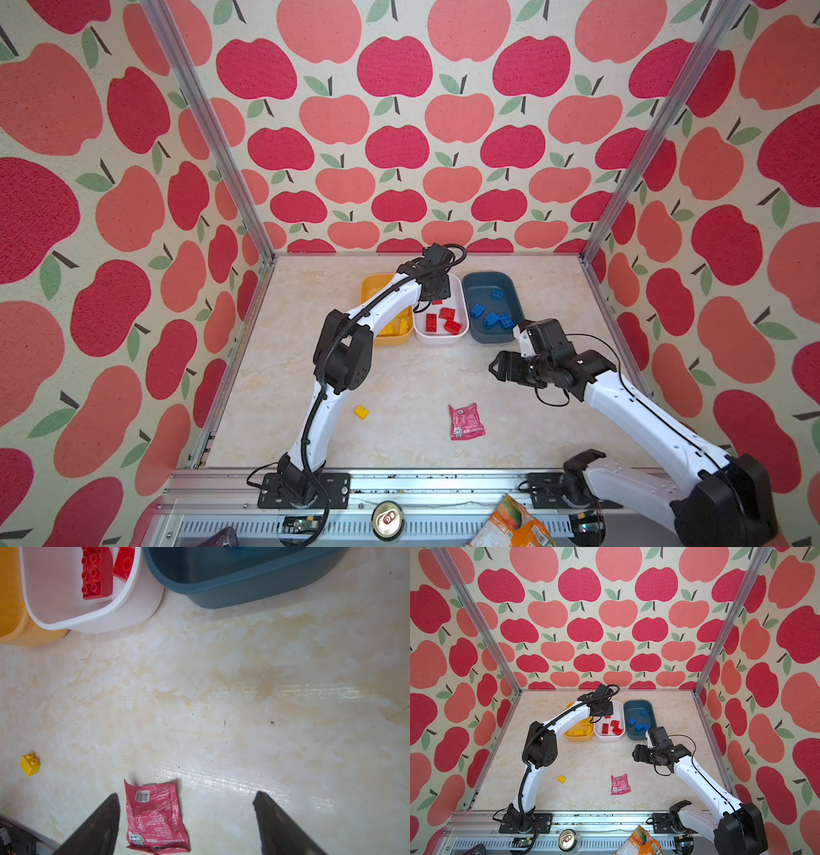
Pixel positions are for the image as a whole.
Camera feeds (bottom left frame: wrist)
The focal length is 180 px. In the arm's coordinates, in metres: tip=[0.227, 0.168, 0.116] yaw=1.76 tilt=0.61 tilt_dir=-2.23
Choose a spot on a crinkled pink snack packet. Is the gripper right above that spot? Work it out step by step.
Crinkled pink snack packet: pixel (155, 819)
Going straight down, the gripper lands at: (226, 749)
Error right in the image: about -0.078 m
Error up in the image: about -0.080 m
Image right, in the arm's axes = (cos(yaw), sin(yaw)) = (cos(1.76), sin(1.76)) = (-0.188, 0.982)
Image up, in the arm's axes = (-sin(yaw), cos(yaw)) = (-0.982, -0.188)
Move = error right * image right + error up * image up = -0.078 * (-0.188, 0.982) + (-0.080) * (-0.982, -0.188) = (0.093, -0.062) m
Target = tip + move = (0.227, 0.168) + (0.093, -0.062) = (0.320, 0.106) m
Distance to move = sqrt(0.093^2 + (-0.062)^2) = 0.112 m
Lined up (within 0.02 m)? 0.112 >= 0.02, so no
